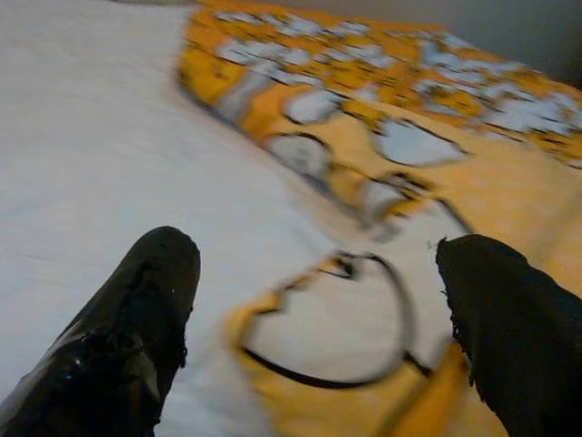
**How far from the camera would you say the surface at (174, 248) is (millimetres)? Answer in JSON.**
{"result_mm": 92}

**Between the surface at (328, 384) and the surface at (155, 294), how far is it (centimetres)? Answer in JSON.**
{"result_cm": 19.5}

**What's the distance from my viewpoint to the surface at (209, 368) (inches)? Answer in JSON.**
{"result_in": 10.4}

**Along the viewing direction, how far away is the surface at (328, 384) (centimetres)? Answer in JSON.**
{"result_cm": 23.7}

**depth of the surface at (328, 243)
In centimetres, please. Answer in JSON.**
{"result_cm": 35.3}

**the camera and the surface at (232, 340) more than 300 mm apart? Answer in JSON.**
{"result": false}

